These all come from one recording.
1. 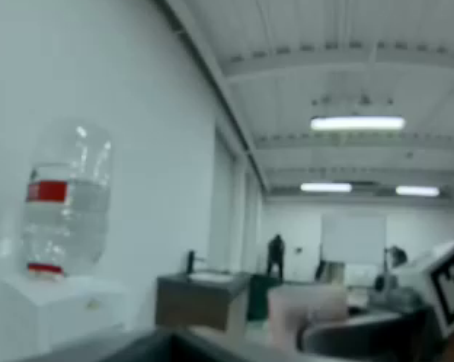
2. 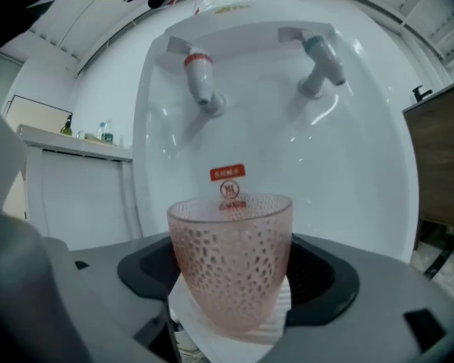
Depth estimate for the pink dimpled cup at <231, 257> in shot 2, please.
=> About 5.2cm.
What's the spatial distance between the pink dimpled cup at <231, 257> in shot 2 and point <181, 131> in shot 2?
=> About 12.6cm.
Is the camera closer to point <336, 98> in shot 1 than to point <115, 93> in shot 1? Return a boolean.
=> False
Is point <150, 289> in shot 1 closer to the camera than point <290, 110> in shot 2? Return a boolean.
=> False
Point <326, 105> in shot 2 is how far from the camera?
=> About 9.0cm.
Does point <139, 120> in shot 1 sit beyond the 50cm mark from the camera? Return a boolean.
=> True
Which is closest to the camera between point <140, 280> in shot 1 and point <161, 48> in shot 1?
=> Point <140, 280> in shot 1.
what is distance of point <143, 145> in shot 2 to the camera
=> About 10.6cm.
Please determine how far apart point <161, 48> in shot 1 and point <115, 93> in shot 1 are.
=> About 79.9cm.
